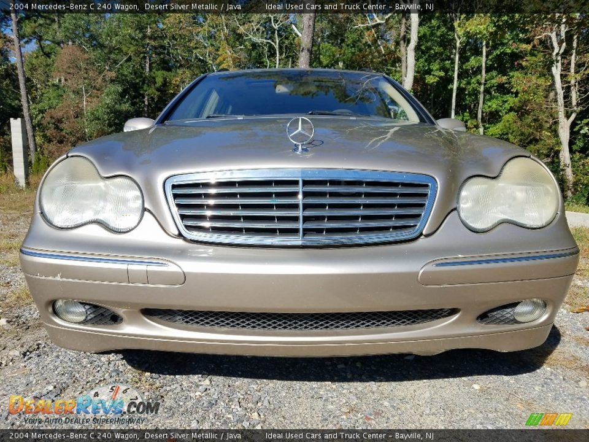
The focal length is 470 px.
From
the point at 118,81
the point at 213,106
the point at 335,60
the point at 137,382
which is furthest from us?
the point at 118,81

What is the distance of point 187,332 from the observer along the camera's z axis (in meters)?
1.73

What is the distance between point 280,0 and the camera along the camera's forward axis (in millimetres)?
20141

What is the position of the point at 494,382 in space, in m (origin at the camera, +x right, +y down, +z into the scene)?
(0.88, 0.71, 2.05)

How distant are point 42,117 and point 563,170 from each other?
36.2 meters

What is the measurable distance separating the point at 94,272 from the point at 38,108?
135 ft

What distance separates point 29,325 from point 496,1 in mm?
8131

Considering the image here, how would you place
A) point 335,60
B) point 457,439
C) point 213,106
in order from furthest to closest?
point 335,60
point 213,106
point 457,439

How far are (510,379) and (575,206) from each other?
27.6 feet

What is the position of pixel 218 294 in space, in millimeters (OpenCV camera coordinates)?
(-266, 256, 1621)

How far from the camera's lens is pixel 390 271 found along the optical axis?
5.35 ft

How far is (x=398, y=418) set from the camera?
176 cm

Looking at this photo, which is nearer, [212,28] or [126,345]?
[126,345]

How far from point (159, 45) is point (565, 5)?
133 feet

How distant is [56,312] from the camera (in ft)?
5.93

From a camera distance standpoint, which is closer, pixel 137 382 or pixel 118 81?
pixel 137 382

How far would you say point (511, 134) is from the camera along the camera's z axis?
18.4m

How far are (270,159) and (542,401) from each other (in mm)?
1474

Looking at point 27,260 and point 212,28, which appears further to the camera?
point 212,28

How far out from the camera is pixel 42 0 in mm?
35781

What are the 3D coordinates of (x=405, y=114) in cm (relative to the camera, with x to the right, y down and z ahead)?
(70, -68, 296)

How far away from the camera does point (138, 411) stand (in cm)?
179

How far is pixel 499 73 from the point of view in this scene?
29.6 metres
